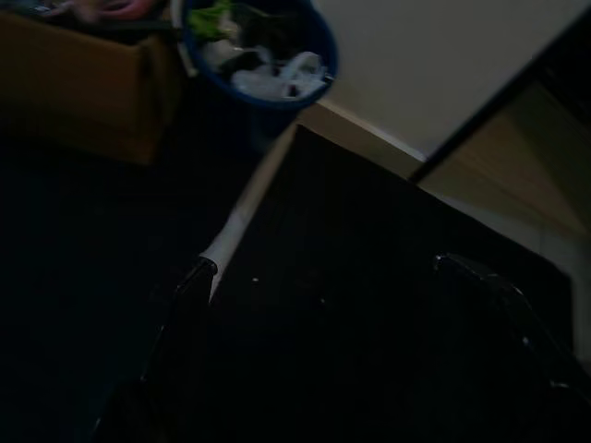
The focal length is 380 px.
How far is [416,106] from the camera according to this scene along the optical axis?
0.857 m

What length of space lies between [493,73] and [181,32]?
23.34 inches

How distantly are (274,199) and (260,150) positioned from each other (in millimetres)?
118

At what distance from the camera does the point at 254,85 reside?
2.174 ft

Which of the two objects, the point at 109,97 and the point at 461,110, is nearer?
the point at 109,97

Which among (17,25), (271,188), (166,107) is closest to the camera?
(17,25)

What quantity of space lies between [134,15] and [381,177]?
2.171ft

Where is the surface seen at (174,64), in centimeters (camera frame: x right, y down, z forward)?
(-22.1, -25.9, 64.7)

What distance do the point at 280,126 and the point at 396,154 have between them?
357 mm

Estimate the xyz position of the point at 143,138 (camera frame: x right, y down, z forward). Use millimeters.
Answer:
(-311, -147, 736)

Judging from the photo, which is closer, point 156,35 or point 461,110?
point 156,35

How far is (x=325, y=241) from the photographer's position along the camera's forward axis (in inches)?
34.31

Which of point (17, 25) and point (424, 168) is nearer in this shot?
point (17, 25)

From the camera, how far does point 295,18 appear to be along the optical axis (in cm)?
72.5

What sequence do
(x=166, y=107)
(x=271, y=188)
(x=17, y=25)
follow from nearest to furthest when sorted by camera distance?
(x=17, y=25) → (x=166, y=107) → (x=271, y=188)

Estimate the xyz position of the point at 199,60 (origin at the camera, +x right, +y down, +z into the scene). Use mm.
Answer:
(-165, -249, 609)

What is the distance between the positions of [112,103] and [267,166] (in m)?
0.376

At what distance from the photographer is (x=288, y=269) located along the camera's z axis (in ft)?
2.682

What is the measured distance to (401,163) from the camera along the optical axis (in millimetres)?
988

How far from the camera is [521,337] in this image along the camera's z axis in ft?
0.241

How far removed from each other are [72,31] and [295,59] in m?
0.357

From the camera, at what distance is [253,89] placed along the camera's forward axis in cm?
66.1

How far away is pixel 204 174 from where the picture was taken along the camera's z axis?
84.6 cm
